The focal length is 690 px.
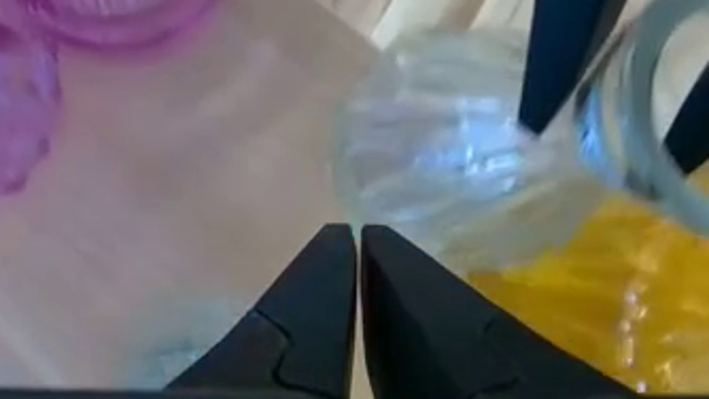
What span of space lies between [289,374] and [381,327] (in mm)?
30

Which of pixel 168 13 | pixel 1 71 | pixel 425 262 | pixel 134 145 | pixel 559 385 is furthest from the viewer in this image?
pixel 134 145

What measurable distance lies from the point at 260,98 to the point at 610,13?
0.383ft

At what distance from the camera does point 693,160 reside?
0.099 meters

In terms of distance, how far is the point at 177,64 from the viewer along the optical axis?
0.191 m

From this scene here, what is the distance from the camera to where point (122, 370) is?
0.613 ft

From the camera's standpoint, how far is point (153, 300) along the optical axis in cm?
18.9

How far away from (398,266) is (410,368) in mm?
15

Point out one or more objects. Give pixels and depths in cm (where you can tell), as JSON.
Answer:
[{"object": "shelf", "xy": [149, 172], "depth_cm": 18.9}, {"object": "clear vase", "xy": [510, 151]}]

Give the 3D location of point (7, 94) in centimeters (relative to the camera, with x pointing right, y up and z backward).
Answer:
(-6.9, 2.1, -13.0)

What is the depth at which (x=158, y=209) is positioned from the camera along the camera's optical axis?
0.190 meters

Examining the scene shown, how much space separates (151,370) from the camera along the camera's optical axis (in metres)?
0.189

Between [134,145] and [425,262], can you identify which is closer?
[425,262]

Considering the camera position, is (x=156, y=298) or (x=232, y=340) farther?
(x=156, y=298)

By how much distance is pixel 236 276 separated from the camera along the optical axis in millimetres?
195

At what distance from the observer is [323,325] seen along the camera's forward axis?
71 millimetres

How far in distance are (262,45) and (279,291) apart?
132 mm

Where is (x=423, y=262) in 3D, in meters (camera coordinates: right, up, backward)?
(0.009, -0.008, -0.092)
